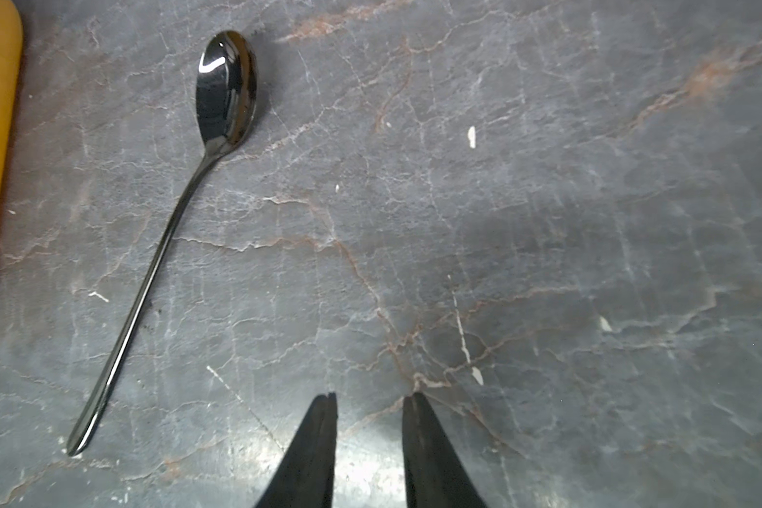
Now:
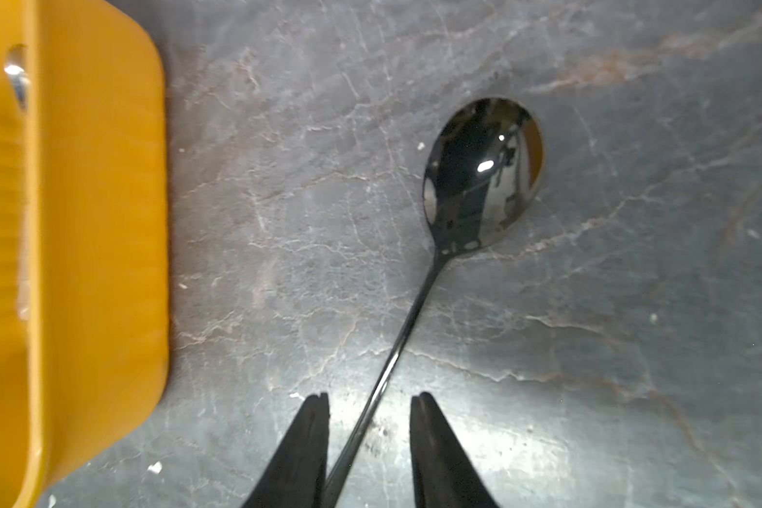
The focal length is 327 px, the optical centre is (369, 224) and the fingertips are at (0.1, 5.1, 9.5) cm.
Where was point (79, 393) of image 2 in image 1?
out of view
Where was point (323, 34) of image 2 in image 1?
[149, 6]
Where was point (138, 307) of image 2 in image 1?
out of view
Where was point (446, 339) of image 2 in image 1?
[210, 224]
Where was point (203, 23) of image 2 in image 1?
out of view
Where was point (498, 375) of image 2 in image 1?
[242, 246]
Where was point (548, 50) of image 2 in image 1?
[286, 16]
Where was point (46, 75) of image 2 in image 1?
out of view
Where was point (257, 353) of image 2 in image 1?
[67, 262]
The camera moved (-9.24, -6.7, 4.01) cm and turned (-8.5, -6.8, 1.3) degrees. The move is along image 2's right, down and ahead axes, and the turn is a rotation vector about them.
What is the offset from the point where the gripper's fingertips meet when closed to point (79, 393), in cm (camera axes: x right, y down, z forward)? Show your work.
In image 1: out of view, so can't triangulate
Depth ≈ 13.5 cm
Right of the camera ≈ -12.0 cm
Down from the camera ≈ 6.5 cm
Offset = (right, down, depth) - fingertips = (-12.0, 6.5, 13.5) - (0.1, 5.1, 9.5) = (-12.1, 1.4, 4.0) cm
Between the fingers? no
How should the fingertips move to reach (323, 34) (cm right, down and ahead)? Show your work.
In image 1: (149, 6)
Lens distortion: small
Corrected for the turn = (149, 6) rotated by (8.5, 6.8, -1.3) degrees = (175, -47)
Parallax in x = 175 - 323 = -148 px
Pixels from centre = 175 - 369 = -194 px
Depth = (focal length · move right - pixels from centre · move ahead) / parallax = (327 · (-9.24) - (-194) · 4.01) / (-148) = (-3021.48 - (-777.94)) / (-148) = -2243.54 / (-148) = 15.2 cm
Right of the camera ≈ -2.1 cm
Down from the camera ≈ -8.3 cm
Offset = (right, down, depth) - fingertips = (-2.1, -8.3, 15.2) - (0.1, 5.1, 9.5) = (-2.2, -13.4, 5.7) cm
Between the fingers? no
